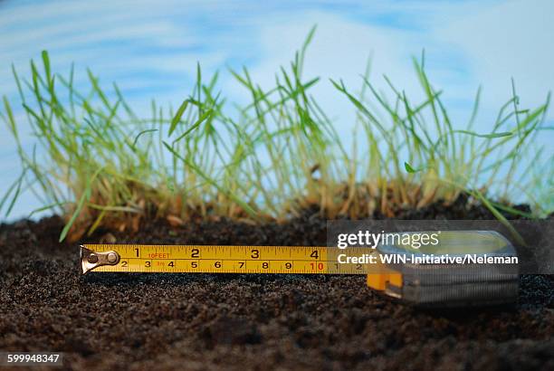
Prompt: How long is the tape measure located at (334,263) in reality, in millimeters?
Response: around 184 mm

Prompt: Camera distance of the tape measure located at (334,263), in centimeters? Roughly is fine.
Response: around 40 cm

